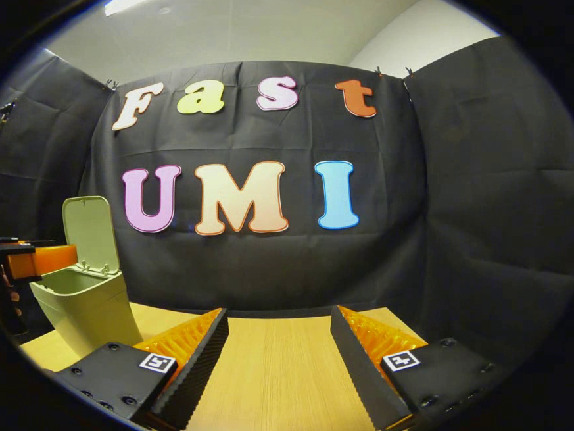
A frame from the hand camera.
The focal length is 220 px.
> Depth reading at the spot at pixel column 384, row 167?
0.880 meters.
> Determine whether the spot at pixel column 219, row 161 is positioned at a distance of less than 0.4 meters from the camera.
No.
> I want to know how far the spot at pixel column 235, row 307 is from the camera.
0.813 meters.
